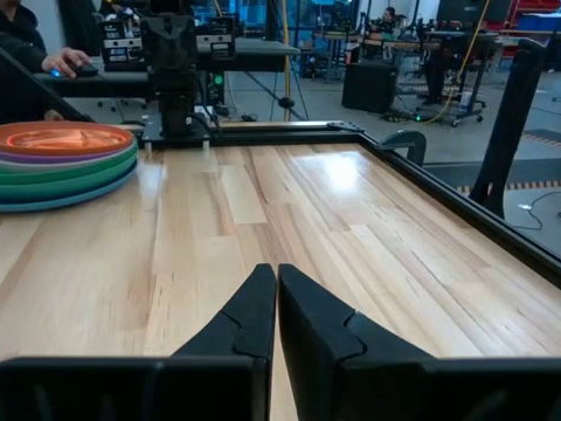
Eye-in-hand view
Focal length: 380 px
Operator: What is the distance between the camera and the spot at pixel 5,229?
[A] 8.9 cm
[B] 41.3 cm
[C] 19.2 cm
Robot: B
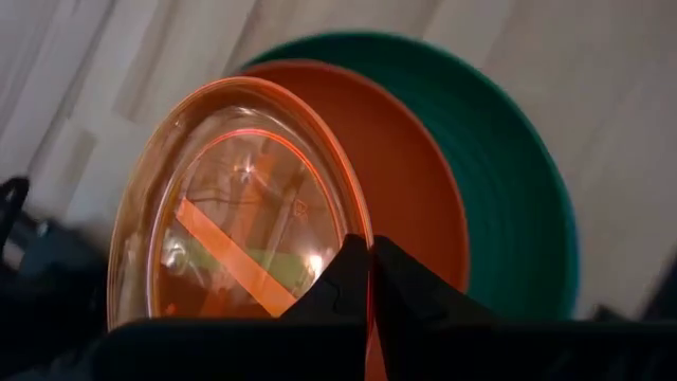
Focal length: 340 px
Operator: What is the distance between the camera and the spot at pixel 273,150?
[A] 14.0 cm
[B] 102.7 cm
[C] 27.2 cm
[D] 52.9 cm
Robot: A
